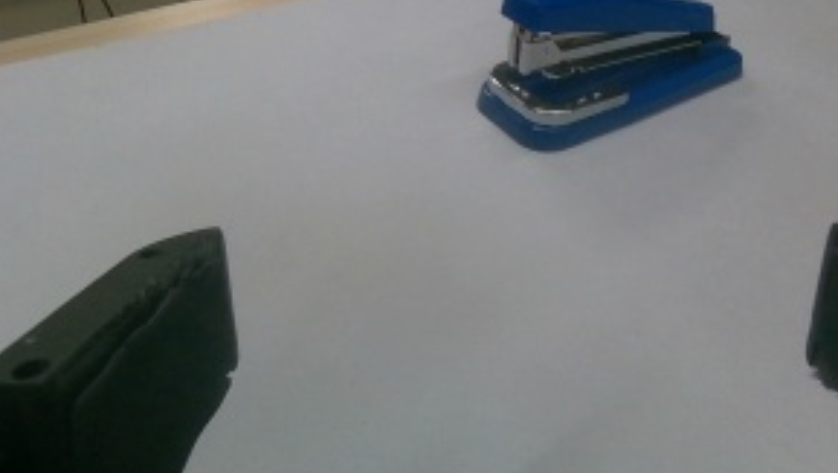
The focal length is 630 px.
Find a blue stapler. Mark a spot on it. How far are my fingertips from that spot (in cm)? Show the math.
Where the fingertips would meet: at (512, 254), depth: about 11.4 cm
Blue stapler: at (619, 47), depth: about 28.8 cm
Forward = object depth - fingertip depth = 28.8 - 11.4 = 17.4 cm
Right of the fingertips: about 6.4 cm
Down from the fingertips: about -8.3 cm
Distance = sqrt(forward^2 + right^2 + down^2) = sqrt(17.4^2 + 6.4^2 + (-8.3)^2) = 20.3 cm
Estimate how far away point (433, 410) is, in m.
0.175
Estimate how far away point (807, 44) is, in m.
0.348
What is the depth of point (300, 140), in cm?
27.8
